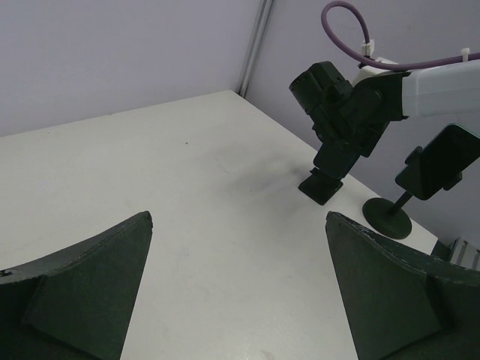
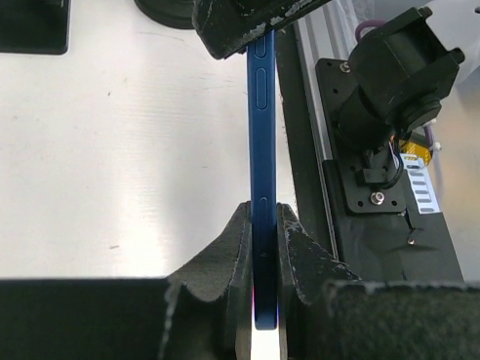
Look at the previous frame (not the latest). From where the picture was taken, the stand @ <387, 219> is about 64.2 centimeters away.
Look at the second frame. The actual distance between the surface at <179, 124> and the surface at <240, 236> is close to 30.0 centimeters.
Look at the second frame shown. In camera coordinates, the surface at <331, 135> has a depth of 41.3 centimeters.
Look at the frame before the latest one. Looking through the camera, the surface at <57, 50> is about 51.0 centimeters away.
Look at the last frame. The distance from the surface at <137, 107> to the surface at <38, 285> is 37.2 centimeters.
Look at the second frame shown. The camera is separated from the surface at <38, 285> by 3.6 centimeters.
